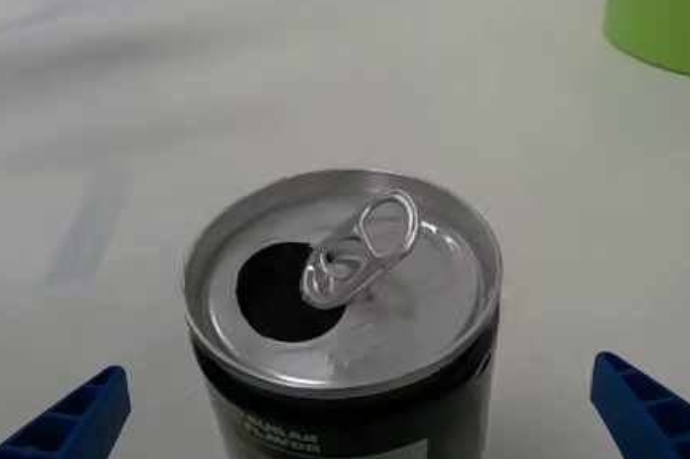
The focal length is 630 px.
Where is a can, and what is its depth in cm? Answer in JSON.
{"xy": [348, 435], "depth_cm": 8.9}
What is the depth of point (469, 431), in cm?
10.2
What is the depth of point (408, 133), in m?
0.335
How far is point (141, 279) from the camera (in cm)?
25.2
